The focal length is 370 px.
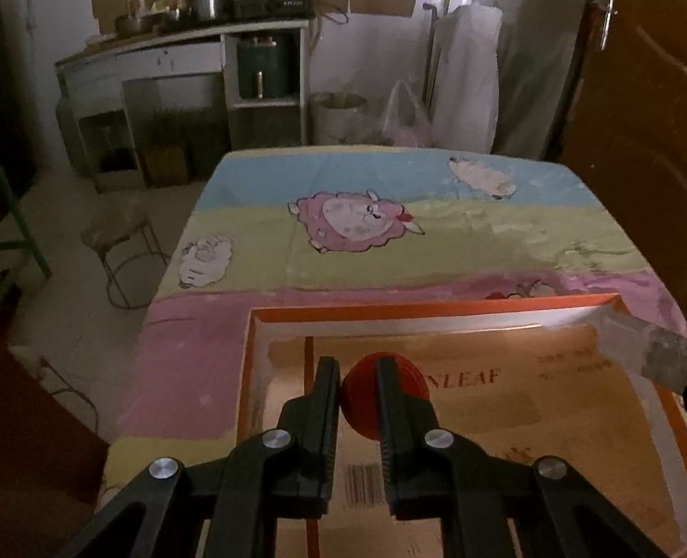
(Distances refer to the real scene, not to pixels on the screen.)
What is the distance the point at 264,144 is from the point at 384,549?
5.485 ft

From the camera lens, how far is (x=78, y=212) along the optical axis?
4.939 feet

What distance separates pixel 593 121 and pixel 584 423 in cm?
91.5

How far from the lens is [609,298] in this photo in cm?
25.3

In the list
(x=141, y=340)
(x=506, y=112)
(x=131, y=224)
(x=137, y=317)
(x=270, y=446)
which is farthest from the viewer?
(x=506, y=112)

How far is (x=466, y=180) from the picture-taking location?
437 millimetres

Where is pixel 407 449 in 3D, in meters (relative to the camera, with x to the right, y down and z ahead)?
(0.014, 0.039, 0.077)

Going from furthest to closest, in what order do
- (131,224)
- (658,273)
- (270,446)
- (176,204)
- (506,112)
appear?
1. (176,204)
2. (506,112)
3. (131,224)
4. (658,273)
5. (270,446)

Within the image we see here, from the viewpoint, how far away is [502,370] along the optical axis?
24.1 cm

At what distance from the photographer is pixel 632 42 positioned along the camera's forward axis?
1.717 ft

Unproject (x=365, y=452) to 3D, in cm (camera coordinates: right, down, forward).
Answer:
(1.2, 10.2, 19.9)

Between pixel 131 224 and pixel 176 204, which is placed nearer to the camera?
pixel 131 224

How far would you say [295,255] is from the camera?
33.1 centimetres

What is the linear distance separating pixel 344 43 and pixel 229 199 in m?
1.626

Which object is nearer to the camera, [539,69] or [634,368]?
[634,368]

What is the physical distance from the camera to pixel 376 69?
5.560ft

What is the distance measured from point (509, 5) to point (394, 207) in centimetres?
160.8

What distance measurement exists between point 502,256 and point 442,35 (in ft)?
4.318

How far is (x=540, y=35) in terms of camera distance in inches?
39.87

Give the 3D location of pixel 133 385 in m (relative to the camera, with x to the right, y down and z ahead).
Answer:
(-0.151, 0.076, 0.226)

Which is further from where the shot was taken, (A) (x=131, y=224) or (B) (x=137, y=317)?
(B) (x=137, y=317)

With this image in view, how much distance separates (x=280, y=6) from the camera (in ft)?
3.631

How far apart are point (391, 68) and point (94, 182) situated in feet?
5.566
